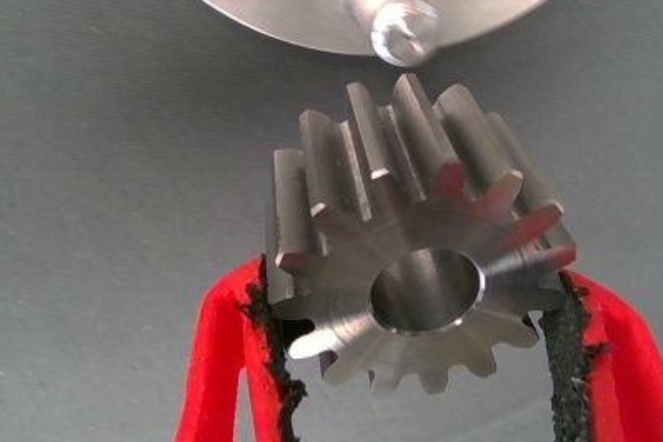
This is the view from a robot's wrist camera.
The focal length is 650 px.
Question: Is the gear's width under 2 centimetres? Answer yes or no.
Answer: no

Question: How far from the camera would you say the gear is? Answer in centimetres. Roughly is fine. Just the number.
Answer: 8

